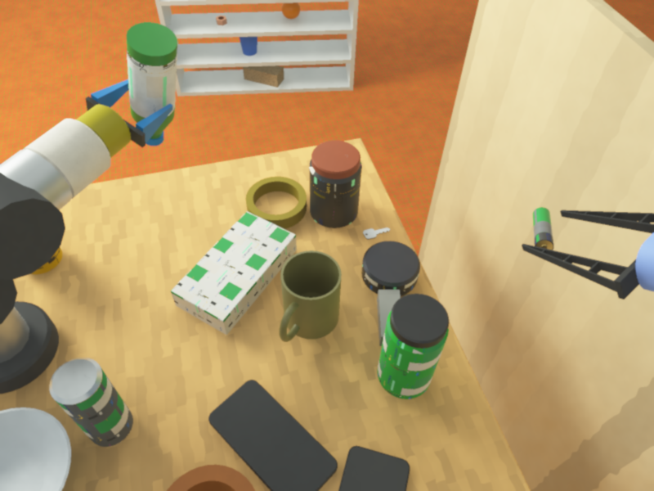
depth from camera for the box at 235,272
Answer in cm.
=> around 77.3cm
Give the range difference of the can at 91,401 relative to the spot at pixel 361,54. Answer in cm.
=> around -194.2cm
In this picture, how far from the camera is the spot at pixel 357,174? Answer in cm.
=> around 80.7cm
